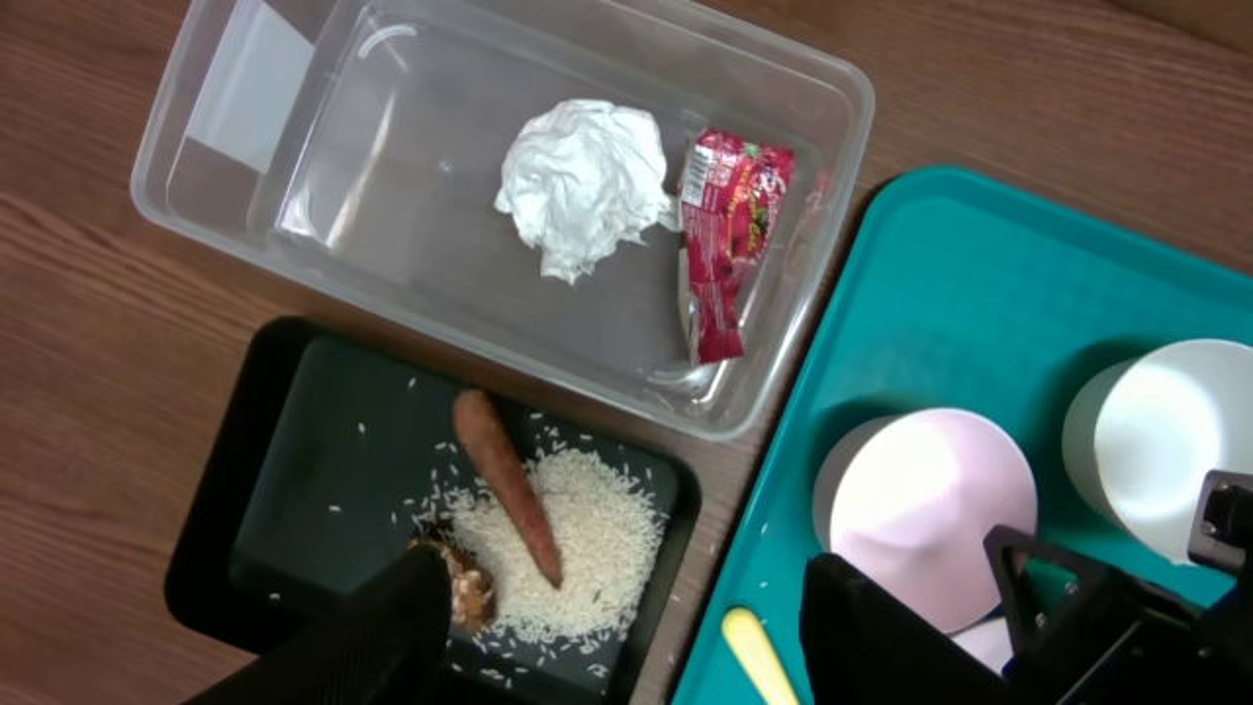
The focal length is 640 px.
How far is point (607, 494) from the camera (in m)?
0.39
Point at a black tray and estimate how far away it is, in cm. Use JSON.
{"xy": [267, 545], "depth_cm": 39.3}
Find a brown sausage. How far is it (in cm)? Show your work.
Pixel: (476, 422)
Edges: (460, 392), (558, 589)
Apparent size = sqrt((558 - 460)^2 + (589 - 392)^2) = 220 px
Actual size ≈ 12.8 cm
Distance from the camera = focal length * actual size / apparent size = 640 * 12.8 / 220 = 37.2 cm
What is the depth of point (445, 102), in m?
0.40
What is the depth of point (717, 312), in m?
0.35
